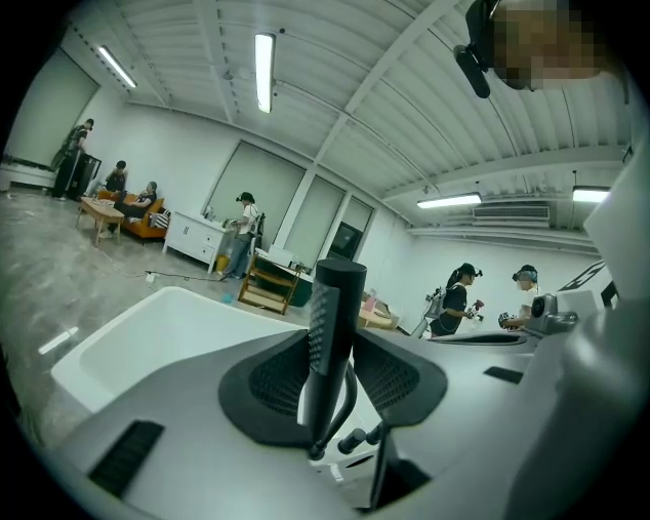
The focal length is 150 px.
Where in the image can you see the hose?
(347, 407)

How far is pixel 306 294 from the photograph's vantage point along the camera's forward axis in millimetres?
2638

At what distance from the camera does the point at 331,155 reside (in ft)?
8.68

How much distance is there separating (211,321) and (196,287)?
1350 mm

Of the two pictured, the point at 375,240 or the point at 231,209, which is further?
the point at 375,240

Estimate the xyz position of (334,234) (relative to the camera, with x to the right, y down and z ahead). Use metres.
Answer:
(0.212, -0.561, 3.337)

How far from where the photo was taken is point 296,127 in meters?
2.15

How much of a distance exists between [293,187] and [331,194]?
85.0cm

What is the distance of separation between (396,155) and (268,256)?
2432 mm

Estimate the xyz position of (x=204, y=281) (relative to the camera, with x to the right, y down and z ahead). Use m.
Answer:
(-1.702, 0.311, 1.868)

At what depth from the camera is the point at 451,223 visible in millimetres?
2791

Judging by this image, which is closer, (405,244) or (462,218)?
(462,218)

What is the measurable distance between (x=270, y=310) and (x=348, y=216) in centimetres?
258.4

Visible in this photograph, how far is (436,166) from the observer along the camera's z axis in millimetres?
1793

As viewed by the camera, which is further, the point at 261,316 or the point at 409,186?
the point at 409,186

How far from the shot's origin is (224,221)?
96.83 inches

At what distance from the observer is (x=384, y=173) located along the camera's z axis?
2.60 metres

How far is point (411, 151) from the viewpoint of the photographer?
1.76 metres
